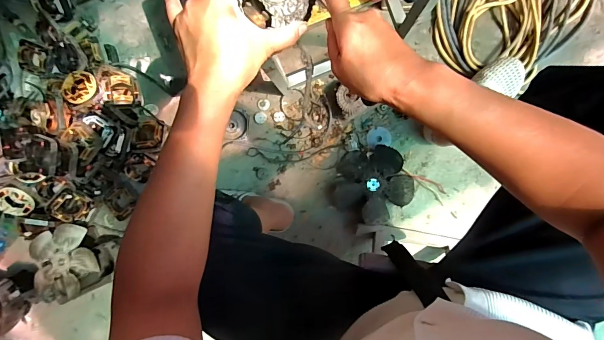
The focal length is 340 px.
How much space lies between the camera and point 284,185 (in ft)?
2.91

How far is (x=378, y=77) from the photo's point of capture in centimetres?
31.3

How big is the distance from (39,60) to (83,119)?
0.800 feet

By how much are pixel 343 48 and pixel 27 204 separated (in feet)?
2.83

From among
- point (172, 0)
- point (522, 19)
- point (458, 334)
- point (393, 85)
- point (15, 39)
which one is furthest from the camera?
point (15, 39)

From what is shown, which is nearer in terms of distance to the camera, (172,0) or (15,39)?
(172,0)

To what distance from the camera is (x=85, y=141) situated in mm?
794

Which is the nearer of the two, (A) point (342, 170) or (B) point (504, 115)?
(B) point (504, 115)

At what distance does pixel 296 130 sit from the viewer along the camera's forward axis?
87.0 centimetres

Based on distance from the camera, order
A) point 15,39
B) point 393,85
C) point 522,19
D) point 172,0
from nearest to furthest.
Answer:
point 393,85 → point 172,0 → point 522,19 → point 15,39

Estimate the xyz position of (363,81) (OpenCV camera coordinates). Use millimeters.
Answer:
(58, -84, 324)

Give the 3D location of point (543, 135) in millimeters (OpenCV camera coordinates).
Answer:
(193, -27, 273)

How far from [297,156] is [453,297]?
544mm

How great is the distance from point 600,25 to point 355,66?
0.83 m

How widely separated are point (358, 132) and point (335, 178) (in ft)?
0.42

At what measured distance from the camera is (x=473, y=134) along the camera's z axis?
0.29 meters

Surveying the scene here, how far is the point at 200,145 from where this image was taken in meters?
0.31

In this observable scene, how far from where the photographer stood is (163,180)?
1.002ft

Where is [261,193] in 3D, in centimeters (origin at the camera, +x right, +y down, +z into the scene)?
(-10.5, 6.0, 88.1)

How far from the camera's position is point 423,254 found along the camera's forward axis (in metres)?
0.86

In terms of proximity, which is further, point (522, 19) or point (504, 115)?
point (522, 19)

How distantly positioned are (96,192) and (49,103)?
233 mm

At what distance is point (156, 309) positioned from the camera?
0.962ft
